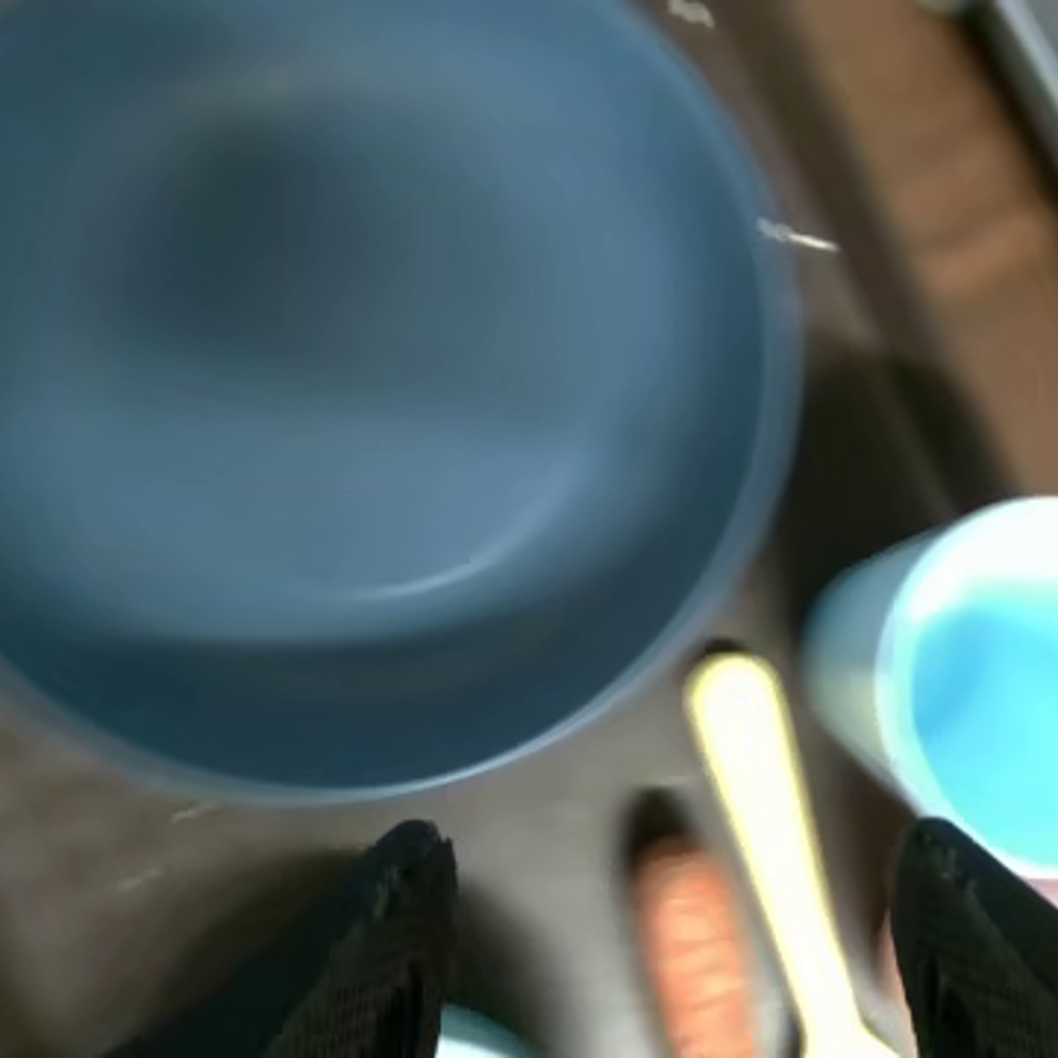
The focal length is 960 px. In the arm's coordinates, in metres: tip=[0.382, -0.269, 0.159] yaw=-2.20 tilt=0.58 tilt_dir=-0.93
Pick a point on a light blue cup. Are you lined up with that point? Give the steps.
Light blue cup: pixel (1021, 656)
Going straight down, the gripper lands at: (560, 732)
Error right in the picture ≈ 0.125 m
Error up in the picture ≈ 0.015 m
Picture right, in the arm's axes = (cos(yaw), sin(yaw)) = (cos(-2.20), sin(-2.20)) = (-0.589, -0.808)
Picture up, in the arm's axes = (-sin(yaw), cos(yaw)) = (0.808, -0.589)
Move = error right * picture right + error up * picture up = 0.125 * (-0.589, -0.808) + 0.015 * (0.808, -0.589) = (-0.062, -0.110) m
Target = tip + move = (0.382, -0.269) + (-0.062, -0.110) = (0.320, -0.379) m
Length of the move = sqrt((-0.062)^2 + (-0.110)^2) = 0.126 m
Lined up (within 0.02 m)? 0.126 >= 0.02, so no
